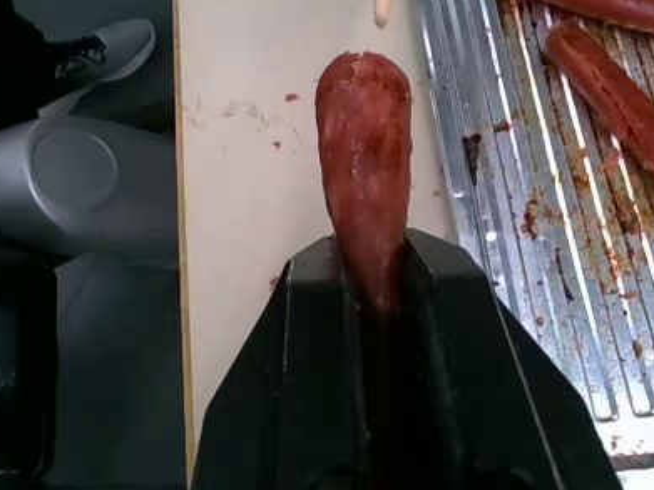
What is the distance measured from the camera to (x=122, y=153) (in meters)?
0.44

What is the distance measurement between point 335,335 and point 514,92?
0.21 metres

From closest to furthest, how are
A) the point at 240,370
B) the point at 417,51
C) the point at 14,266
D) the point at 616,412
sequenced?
the point at 240,370 < the point at 616,412 < the point at 417,51 < the point at 14,266

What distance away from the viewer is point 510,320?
2.83 inches

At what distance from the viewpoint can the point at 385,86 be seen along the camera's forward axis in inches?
3.58

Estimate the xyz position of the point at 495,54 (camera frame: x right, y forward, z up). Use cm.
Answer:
(6.8, 25.8, 7.7)

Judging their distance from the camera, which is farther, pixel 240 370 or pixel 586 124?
pixel 586 124

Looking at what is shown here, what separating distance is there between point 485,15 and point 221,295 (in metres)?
0.15

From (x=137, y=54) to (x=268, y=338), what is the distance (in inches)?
50.01

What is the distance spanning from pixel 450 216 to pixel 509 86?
58mm

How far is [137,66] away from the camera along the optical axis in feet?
4.09

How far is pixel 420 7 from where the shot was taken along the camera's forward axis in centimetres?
26.6

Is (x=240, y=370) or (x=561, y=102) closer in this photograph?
(x=240, y=370)

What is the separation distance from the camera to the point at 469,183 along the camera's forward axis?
0.24 meters

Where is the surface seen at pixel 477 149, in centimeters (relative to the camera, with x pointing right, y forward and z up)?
(5.7, 24.8, 3.7)

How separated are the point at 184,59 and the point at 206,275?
3.98 inches

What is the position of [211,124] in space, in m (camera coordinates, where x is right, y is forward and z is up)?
(-0.049, 0.280, 0.052)

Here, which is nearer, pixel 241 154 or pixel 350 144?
pixel 350 144

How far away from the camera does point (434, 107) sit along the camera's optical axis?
25.4 centimetres

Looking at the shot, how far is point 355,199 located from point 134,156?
1.283 feet

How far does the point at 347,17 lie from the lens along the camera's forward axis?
0.28 meters

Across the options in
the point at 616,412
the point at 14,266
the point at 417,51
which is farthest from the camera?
the point at 14,266

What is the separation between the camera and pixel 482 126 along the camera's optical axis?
25.1 centimetres
